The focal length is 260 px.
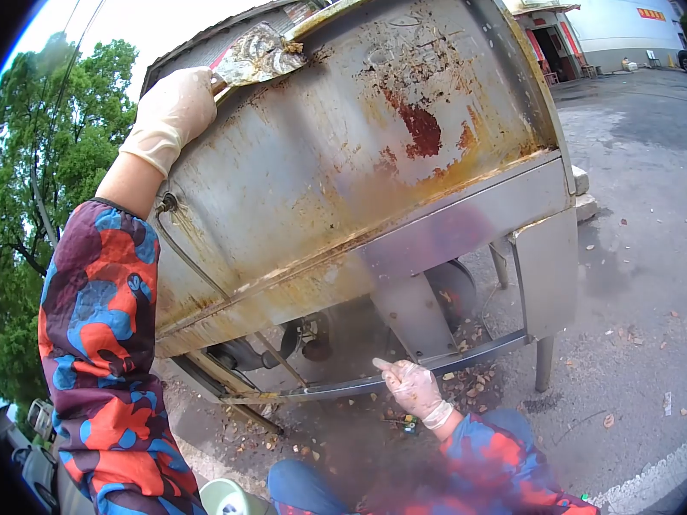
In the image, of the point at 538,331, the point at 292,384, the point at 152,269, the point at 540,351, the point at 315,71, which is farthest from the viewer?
the point at 292,384

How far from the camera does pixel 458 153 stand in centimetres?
32.2

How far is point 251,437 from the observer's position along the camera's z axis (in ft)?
3.794

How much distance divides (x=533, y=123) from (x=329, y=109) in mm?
302

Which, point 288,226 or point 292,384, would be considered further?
point 292,384

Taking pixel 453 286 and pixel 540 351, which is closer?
pixel 453 286

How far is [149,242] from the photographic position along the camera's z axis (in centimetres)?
17.2

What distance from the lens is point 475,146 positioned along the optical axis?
312mm

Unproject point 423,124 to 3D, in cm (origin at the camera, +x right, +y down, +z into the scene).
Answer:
(10.7, -18.2, 31.2)

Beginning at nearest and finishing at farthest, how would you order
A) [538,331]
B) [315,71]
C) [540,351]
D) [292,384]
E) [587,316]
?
[315,71] → [538,331] → [540,351] → [587,316] → [292,384]

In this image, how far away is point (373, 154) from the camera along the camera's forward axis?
13.74 inches

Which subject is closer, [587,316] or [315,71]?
[315,71]

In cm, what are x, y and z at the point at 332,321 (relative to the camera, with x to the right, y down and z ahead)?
(-5.3, 31.1, 125.8)

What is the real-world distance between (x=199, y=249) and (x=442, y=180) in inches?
18.99

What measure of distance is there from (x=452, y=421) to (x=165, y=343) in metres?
0.839

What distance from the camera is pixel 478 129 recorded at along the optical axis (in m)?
0.298

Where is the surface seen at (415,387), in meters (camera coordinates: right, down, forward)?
(0.113, 0.211, 0.374)

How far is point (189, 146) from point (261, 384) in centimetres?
154.3

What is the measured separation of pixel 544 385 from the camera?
0.582 meters

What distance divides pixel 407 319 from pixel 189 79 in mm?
480

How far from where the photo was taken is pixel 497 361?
84.3 centimetres

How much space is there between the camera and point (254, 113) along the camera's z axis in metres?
0.340

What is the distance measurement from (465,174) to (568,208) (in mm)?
172
